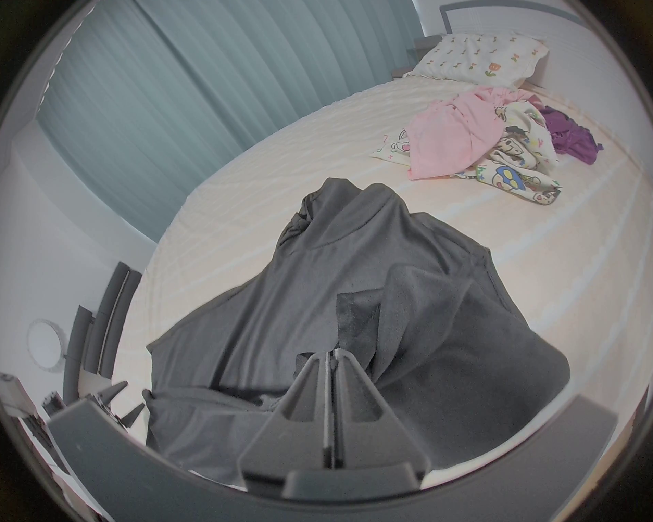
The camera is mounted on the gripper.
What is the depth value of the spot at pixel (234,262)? About 0.307 metres.
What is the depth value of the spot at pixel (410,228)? About 0.180 metres.
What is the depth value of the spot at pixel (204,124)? About 0.958 metres.
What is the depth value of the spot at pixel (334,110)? About 0.661 metres.
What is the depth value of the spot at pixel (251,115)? About 1.002 metres.
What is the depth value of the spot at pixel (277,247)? About 0.255 metres.
